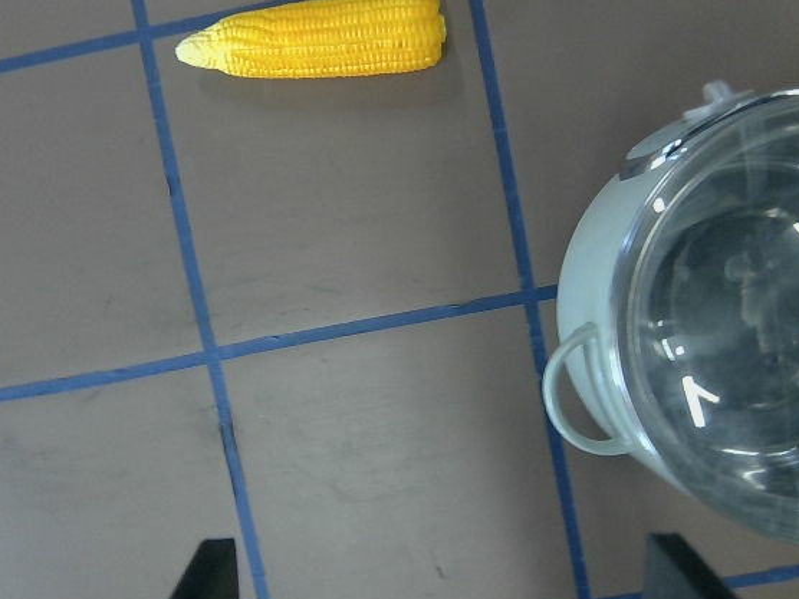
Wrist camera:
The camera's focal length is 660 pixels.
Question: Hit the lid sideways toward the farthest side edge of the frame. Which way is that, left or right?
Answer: left

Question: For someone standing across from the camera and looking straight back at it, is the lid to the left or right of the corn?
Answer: left

